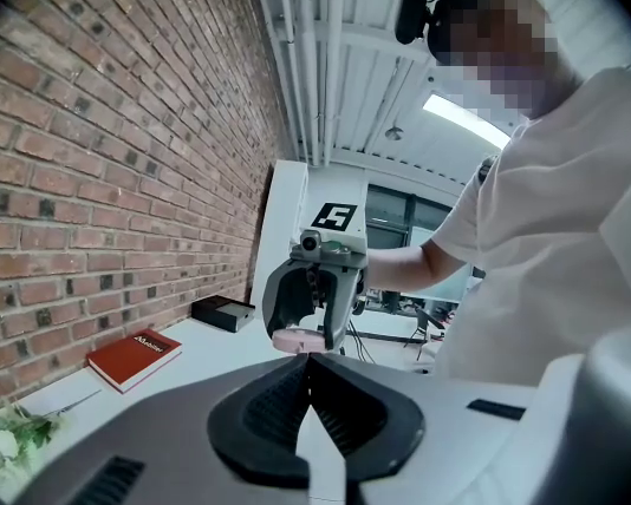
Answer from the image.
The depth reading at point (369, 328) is 273cm.
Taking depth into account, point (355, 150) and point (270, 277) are 310cm apart.
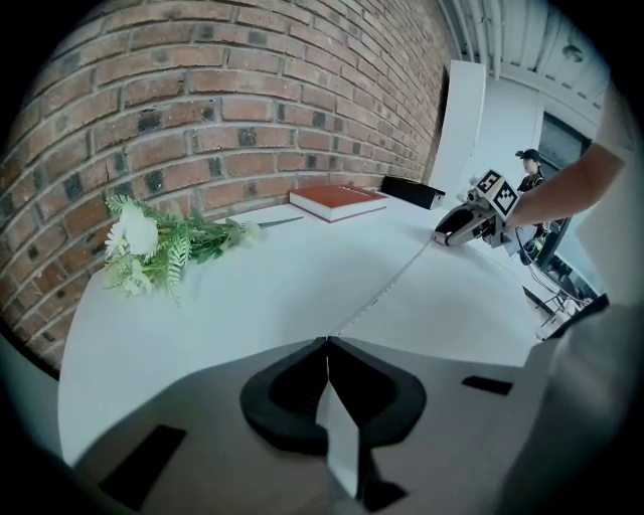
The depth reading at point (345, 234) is 28cm.
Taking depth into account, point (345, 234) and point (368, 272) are 10cm apart.
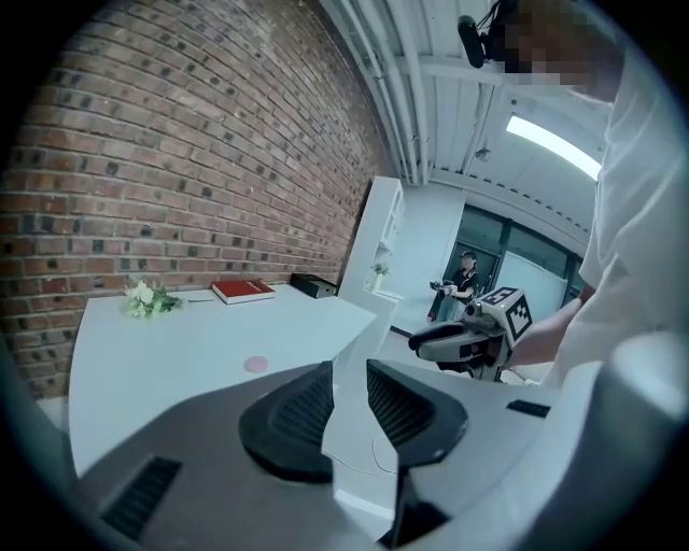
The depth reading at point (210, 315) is 45cm.
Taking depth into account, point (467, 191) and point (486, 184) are 34cm apart.
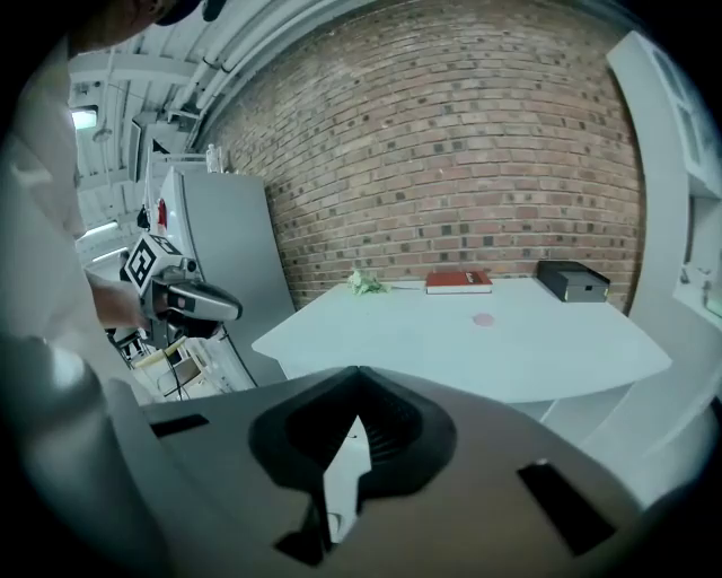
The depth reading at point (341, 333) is 50cm.
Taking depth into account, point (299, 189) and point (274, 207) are 26cm apart.
